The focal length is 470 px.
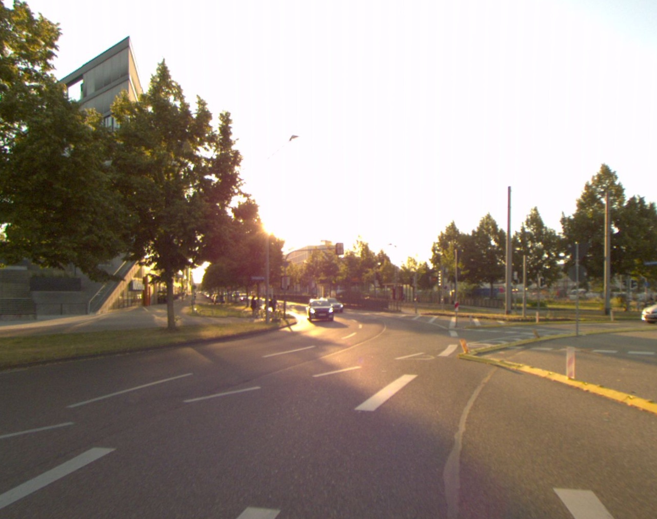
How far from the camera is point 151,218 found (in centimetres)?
2022

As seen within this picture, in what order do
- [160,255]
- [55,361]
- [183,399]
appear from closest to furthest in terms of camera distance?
1. [183,399]
2. [55,361]
3. [160,255]

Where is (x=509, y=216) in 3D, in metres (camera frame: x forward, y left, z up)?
(31.29, -11.84, 2.75)

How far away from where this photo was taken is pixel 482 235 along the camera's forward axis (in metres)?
66.4

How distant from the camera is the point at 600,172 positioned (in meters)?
50.4

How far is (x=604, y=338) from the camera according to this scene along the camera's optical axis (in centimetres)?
1615

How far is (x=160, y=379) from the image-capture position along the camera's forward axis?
30.8 ft

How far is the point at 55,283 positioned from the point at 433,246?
57403 mm

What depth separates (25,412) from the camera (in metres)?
6.68

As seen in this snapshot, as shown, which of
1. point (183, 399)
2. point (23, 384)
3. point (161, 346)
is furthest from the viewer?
point (161, 346)

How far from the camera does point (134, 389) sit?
8.32 metres

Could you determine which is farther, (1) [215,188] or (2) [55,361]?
(1) [215,188]

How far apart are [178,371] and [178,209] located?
31.3 feet

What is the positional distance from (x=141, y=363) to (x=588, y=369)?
10.5m

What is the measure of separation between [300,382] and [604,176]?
51.8 metres

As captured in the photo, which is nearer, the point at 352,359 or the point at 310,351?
the point at 352,359

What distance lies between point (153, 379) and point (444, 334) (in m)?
12.6

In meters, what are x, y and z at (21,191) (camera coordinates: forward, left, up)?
(14.33, 9.45, 2.05)

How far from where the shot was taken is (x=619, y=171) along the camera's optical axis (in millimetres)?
49899

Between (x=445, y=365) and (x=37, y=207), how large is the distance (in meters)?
12.9

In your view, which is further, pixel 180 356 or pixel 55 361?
pixel 180 356

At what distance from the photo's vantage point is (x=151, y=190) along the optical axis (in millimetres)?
19262

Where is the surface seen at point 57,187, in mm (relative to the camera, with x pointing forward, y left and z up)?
(13926, 8093, 2092)
